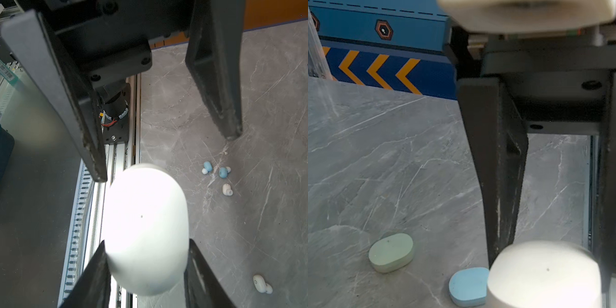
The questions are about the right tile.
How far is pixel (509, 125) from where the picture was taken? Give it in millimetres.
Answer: I'd say 141 mm.
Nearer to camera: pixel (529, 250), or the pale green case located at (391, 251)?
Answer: Pixel (529, 250).
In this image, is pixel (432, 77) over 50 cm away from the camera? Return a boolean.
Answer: true
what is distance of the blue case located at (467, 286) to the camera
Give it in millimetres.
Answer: Depth: 377 mm.
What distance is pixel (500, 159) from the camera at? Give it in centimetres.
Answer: Roughly 13.0 cm.
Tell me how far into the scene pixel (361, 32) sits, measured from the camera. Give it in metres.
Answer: I'd estimate 0.798 m.
